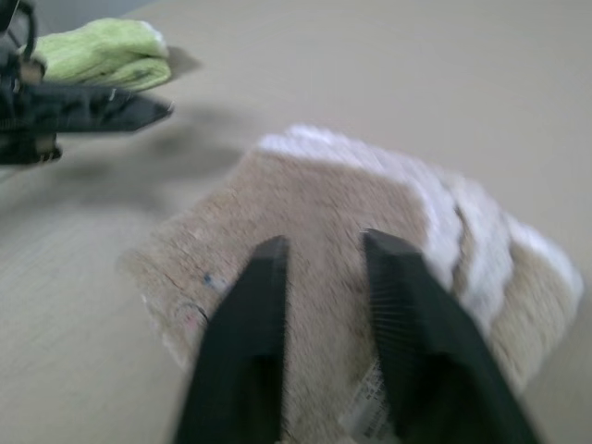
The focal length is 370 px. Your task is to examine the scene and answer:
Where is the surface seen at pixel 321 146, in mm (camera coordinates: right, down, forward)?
(11, -30, 147)

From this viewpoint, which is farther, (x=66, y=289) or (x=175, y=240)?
(x=66, y=289)

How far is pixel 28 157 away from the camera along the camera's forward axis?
0.630 feet

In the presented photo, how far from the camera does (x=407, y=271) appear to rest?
0.250 feet

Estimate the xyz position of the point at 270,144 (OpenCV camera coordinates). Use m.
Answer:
(-0.009, -0.032, 0.153)

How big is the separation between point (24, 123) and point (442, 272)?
20.5 cm

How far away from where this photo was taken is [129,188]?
0.728 ft

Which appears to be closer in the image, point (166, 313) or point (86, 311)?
point (166, 313)

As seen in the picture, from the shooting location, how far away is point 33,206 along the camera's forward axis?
0.750 ft

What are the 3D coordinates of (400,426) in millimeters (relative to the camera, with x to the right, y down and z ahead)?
(21, 40, 70)

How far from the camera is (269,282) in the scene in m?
0.076

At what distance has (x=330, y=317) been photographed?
0.101 meters

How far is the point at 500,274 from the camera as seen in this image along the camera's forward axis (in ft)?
0.330

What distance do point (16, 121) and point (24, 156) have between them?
19 millimetres

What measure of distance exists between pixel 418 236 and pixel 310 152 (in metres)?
0.056

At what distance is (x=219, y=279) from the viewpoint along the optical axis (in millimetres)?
113

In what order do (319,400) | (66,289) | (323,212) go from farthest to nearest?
(66,289), (323,212), (319,400)

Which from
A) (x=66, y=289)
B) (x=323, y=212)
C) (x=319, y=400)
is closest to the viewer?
(x=319, y=400)

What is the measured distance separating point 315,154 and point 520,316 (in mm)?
87

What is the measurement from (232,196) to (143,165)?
12.6 centimetres

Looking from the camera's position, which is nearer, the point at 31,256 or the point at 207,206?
the point at 207,206

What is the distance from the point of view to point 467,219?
11.1 centimetres
